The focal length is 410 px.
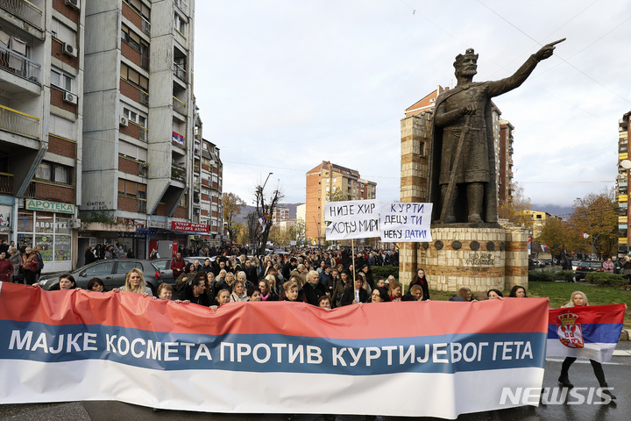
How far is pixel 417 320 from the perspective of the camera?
4734 millimetres

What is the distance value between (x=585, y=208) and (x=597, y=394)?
68.4 metres

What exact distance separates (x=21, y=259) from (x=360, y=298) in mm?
13870

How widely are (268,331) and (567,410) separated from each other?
12.4ft

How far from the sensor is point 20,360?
5117mm

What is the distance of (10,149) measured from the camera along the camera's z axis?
21172 mm

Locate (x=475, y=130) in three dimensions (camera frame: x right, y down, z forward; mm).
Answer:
(5641, -2828, 14477)

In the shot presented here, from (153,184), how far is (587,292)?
29.0 m

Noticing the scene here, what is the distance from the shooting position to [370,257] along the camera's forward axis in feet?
93.4

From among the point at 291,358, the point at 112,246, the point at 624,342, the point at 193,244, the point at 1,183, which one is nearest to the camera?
the point at 291,358

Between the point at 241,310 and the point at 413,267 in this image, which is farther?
the point at 413,267

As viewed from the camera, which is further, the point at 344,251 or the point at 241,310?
the point at 344,251

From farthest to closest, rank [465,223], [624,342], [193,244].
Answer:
[193,244] → [465,223] → [624,342]

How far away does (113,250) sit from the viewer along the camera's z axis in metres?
23.8

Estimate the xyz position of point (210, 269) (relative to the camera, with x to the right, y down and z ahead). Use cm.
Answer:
(-362, 205, 1420)

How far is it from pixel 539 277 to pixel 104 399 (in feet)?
61.1

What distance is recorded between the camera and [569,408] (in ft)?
16.8

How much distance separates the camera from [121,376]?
196 inches

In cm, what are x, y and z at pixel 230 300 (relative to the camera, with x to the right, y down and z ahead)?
(-136, 144, 658)

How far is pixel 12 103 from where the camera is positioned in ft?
69.9

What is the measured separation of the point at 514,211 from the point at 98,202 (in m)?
52.0

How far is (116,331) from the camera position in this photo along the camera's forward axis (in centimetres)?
518

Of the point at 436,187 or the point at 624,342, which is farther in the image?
the point at 436,187
